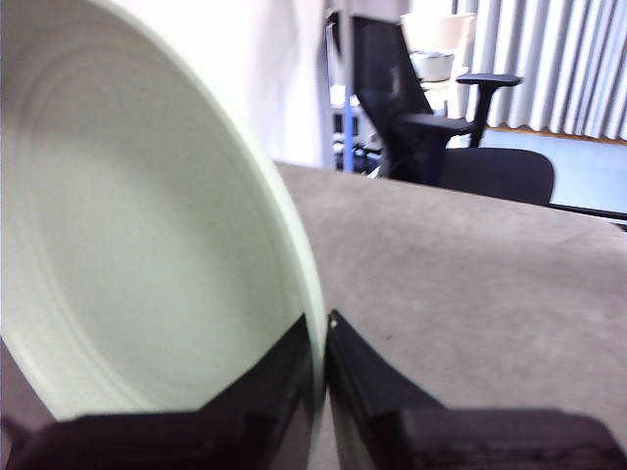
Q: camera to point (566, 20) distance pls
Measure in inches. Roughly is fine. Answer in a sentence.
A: It's about 101in away.
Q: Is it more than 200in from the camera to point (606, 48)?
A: No.
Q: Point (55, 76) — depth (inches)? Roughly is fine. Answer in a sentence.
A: It's about 6in away.
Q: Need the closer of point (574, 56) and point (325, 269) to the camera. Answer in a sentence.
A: Point (325, 269) is closer.
